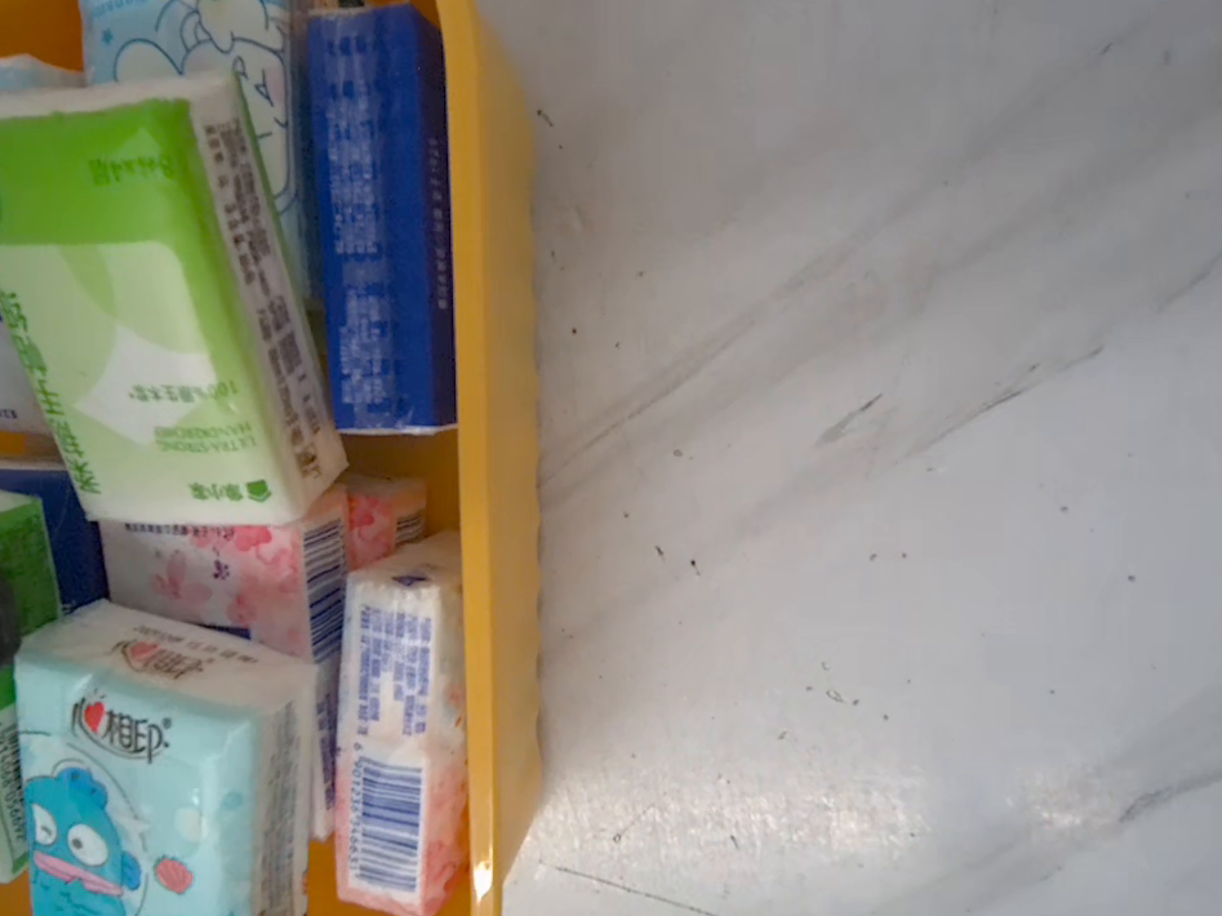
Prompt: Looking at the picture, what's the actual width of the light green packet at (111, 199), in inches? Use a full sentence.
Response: To grasp the light green packet at (111, 199), the gripper must open about 2.0 in.

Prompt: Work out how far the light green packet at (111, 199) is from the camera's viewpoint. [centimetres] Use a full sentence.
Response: The light green packet at (111, 199) is at a depth of 14.3 cm.

